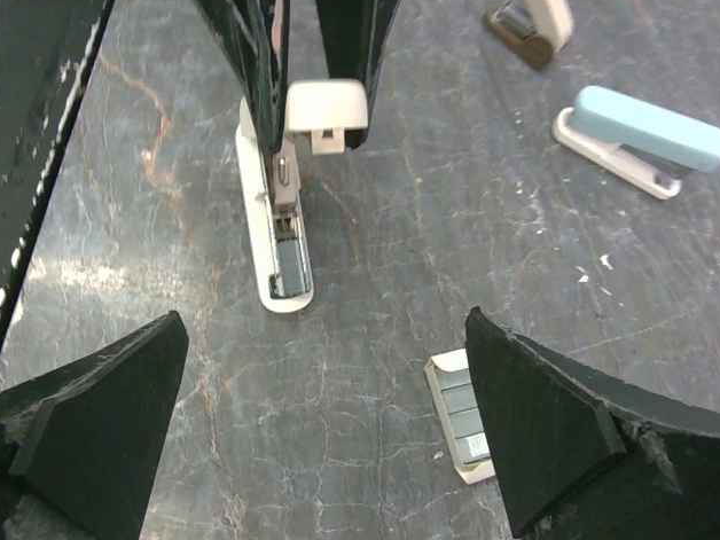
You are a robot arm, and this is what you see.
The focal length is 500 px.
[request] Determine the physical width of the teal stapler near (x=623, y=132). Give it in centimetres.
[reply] about 5.4 cm
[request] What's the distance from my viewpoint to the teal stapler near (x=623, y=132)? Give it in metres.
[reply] about 0.336 m
